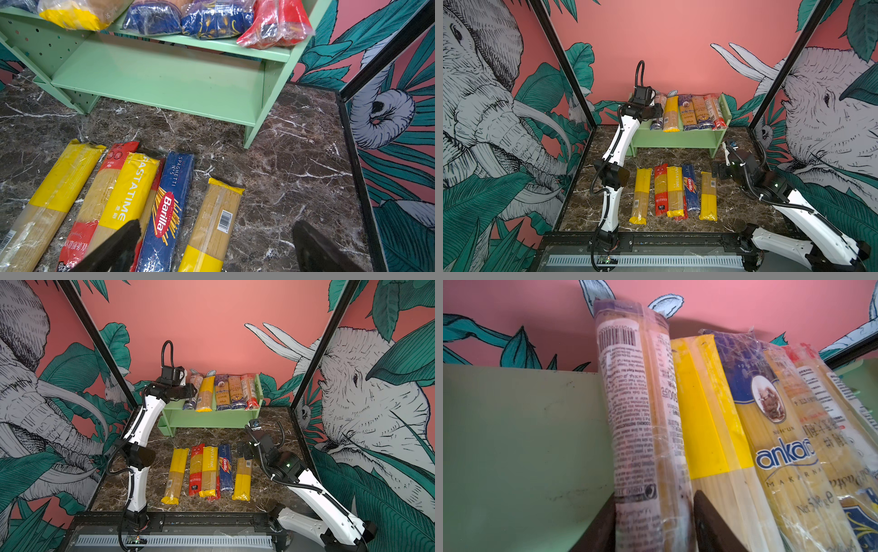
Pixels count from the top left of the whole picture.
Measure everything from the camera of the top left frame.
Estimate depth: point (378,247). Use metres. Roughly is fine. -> about 0.38m
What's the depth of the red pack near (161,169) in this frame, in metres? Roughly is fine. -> about 0.38m
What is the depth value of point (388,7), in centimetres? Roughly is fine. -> about 40cm
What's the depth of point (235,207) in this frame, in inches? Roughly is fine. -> about 14in
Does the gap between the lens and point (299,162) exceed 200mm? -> yes
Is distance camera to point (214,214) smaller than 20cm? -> no
